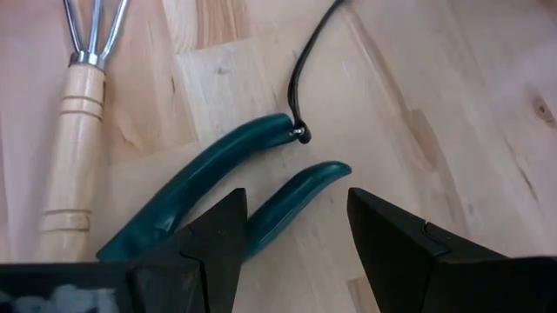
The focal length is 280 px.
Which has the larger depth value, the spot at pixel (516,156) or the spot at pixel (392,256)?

the spot at pixel (516,156)

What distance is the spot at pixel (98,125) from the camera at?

5.0 inches

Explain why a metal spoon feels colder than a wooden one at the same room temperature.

Metal conducts heat away from your hand faster than wood does, so it feels colder.

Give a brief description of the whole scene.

A wooden surface holds a small hand tool with metal prongs and a light wooden handle, next to dark green curved pieces, one with a black cord at its end. Black gripper fingers reach in from the bottom of the view.

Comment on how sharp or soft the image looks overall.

The image looks somewhat soft, with little fine detail.

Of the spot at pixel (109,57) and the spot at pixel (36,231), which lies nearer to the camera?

the spot at pixel (36,231)

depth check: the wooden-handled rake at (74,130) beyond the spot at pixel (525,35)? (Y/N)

N

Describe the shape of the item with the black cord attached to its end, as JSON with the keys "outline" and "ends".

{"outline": "long and gently curved", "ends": "rounded at the corded end"}

